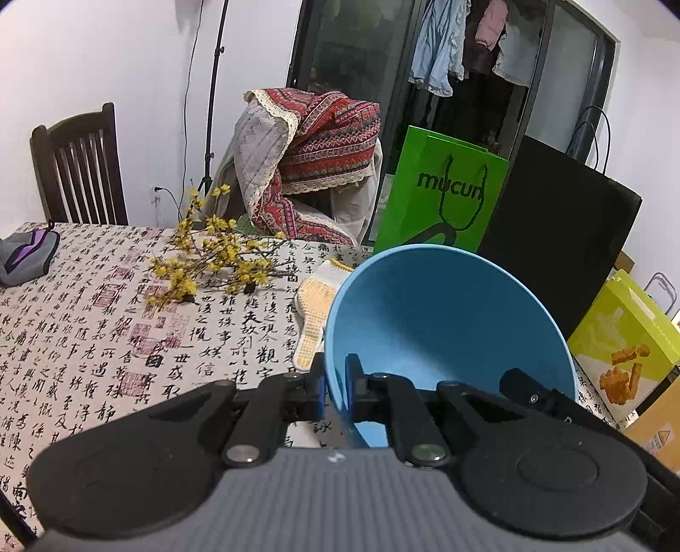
Which is nearest the camera out of pixel column 195, row 166 and pixel column 500, row 316? The closer one is pixel column 500, row 316.
Which is nearest the camera out of pixel column 304, row 444 and pixel column 393, row 40? The closer one is pixel column 304, row 444.
Which is nearest the camera out of pixel column 360, row 76 and pixel column 160, row 346? The closer one is pixel column 160, row 346.
Find the real distance, not the image one, between pixel column 304, row 444 and pixel column 376, row 80. Measure in m. Roughly 1.9 metres in a straight line.
What's the distance between pixel column 393, row 40 and pixel column 500, row 316? Measure in m. About 1.9 metres, straight-line.
Give me the depth of pixel column 376, row 80. Measure in m. Looks like 1.6 metres.
How much is the distance from pixel column 195, row 166 to pixel column 160, row 346? Measure in m. The distance is about 1.5 metres.
